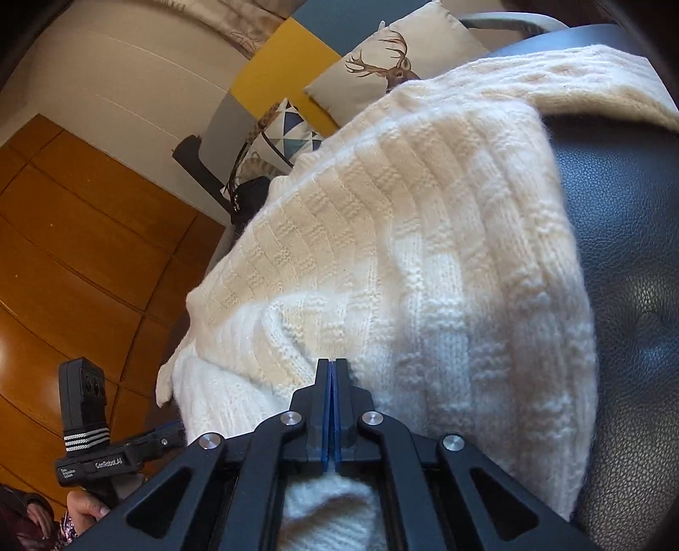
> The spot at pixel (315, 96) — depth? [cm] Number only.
61.5
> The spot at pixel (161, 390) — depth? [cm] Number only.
47.9
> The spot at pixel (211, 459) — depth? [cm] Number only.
6.1
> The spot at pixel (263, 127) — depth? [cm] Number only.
71.0
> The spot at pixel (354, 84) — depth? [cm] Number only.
52.0
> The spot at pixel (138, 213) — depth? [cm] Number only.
112.6
